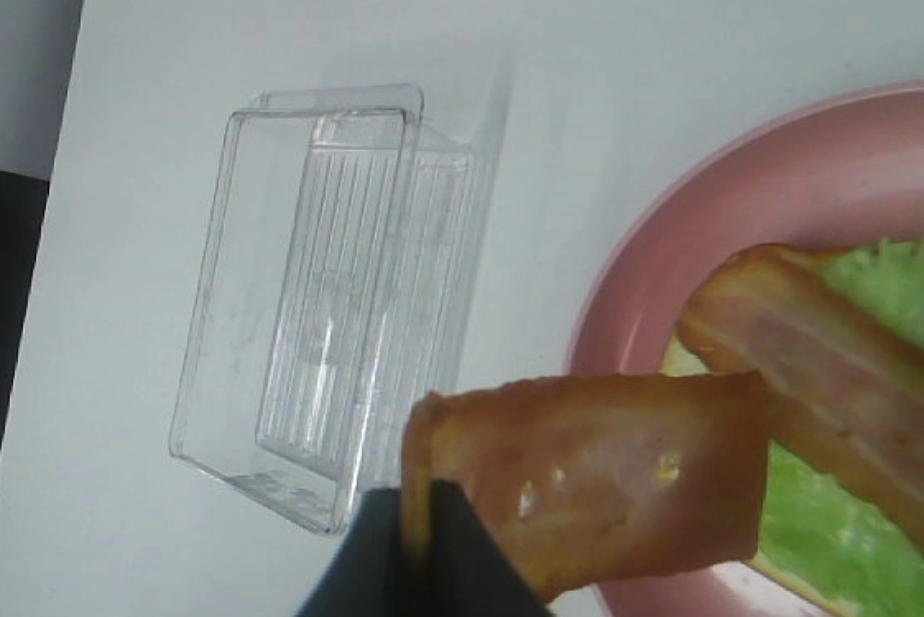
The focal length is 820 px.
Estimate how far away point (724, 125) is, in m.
0.30
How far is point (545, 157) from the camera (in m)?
0.35
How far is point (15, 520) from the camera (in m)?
0.65
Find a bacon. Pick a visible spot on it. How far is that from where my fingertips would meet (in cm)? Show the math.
Where the fingertips would meet: pixel (400, 546), depth ≈ 12.0 cm
Bacon: pixel (845, 379), depth ≈ 23.1 cm
Forward = object depth - fingertip depth = 23.1 - 12.0 = 11.1 cm
Right of the fingertips ≈ 12.4 cm
Down from the fingertips ≈ -1.8 cm
Straight-line distance = sqrt(forward^2 + right^2 + down^2) = sqrt(11.1^2 + 12.4^2 + (-1.8)^2) = 16.7 cm
